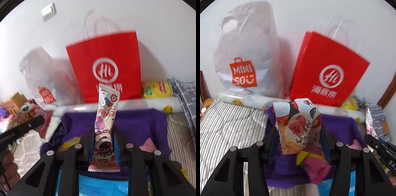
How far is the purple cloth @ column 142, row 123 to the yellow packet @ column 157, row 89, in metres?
0.173
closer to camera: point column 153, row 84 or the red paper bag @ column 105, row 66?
red paper bag @ column 105, row 66
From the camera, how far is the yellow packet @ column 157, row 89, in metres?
0.321
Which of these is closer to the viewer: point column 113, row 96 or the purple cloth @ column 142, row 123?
point column 113, row 96
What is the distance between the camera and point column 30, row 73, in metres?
0.290
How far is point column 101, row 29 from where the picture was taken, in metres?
0.296
